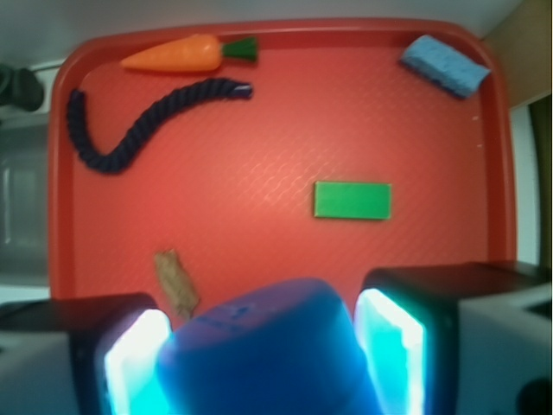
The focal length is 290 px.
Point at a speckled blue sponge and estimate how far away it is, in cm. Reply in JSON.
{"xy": [435, 60], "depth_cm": 22.4}
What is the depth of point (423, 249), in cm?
24.2
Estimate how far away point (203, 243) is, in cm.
25.5
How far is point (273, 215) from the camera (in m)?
0.251
